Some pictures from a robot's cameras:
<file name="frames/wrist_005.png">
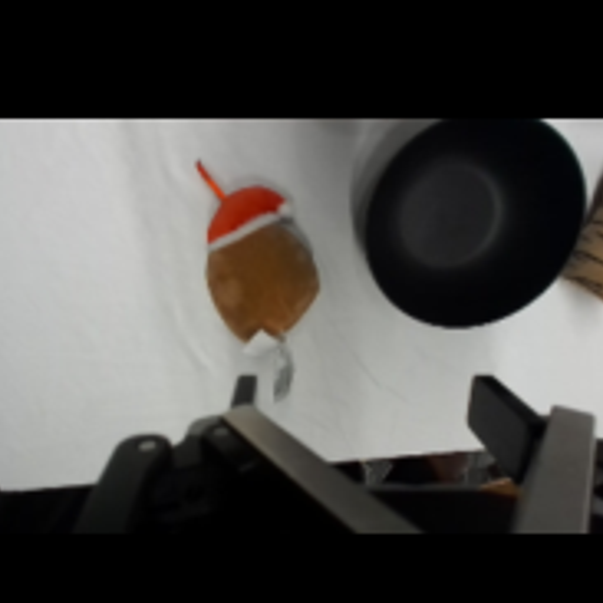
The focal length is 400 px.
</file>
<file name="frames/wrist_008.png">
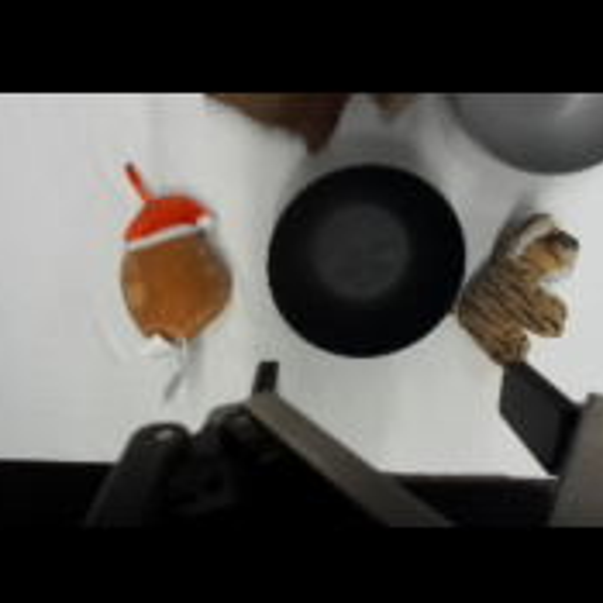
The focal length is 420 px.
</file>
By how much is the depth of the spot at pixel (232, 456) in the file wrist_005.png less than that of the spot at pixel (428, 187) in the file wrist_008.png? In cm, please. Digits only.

25.4

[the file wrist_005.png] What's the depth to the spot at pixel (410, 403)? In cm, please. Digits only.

45.5

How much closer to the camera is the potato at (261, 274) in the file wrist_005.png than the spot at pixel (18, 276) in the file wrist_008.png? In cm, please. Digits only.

12.1

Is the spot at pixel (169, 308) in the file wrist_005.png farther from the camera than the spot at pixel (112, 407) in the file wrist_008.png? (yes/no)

No.

